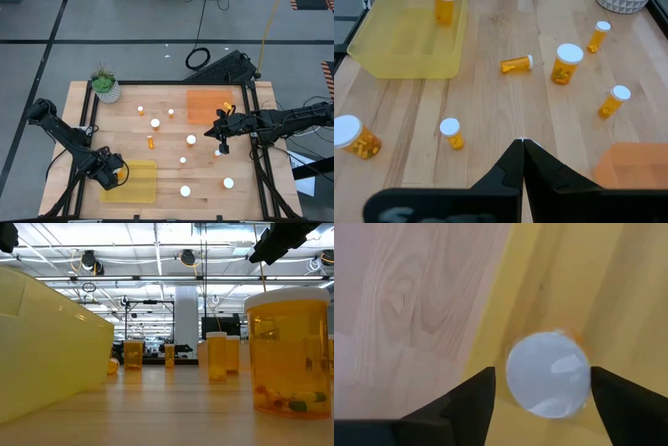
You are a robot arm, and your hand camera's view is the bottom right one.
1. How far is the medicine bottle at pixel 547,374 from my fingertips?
0.5 in
